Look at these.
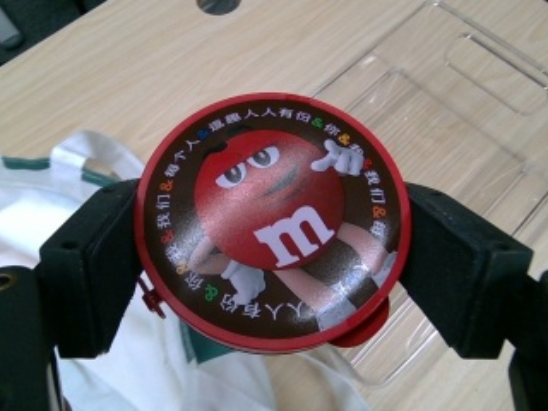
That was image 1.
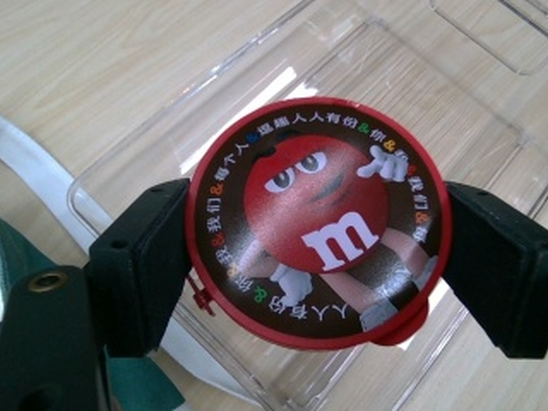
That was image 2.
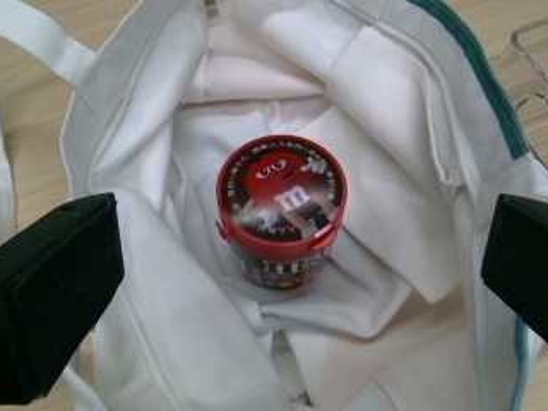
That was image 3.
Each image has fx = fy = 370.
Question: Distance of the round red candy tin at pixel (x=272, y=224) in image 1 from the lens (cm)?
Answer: 8.8

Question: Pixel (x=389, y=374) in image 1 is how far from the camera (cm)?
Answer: 27.7

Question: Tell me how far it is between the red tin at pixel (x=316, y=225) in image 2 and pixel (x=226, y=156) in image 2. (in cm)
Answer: 2.9

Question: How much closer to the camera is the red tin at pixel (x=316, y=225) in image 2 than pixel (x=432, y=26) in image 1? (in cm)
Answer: 31.3

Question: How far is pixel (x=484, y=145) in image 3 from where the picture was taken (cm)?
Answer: 18.7

